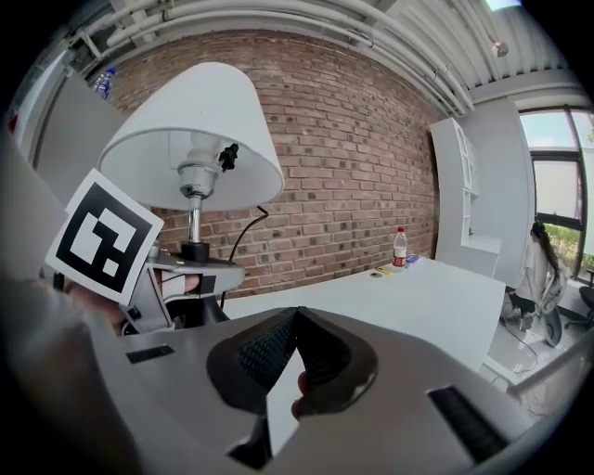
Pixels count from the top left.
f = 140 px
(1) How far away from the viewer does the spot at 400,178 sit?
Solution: It's 85.1cm away.
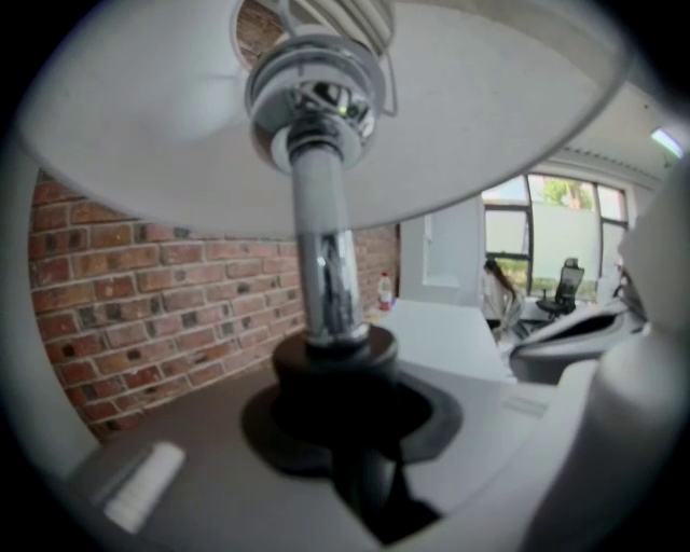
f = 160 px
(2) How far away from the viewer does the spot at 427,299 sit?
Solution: It's 154.1cm away.
